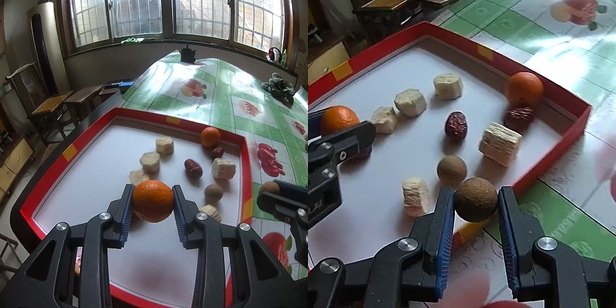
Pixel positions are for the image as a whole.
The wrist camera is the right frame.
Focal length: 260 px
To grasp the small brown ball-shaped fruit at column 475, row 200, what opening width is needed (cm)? around 2.0 cm
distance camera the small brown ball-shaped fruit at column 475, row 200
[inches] around 4.4 in
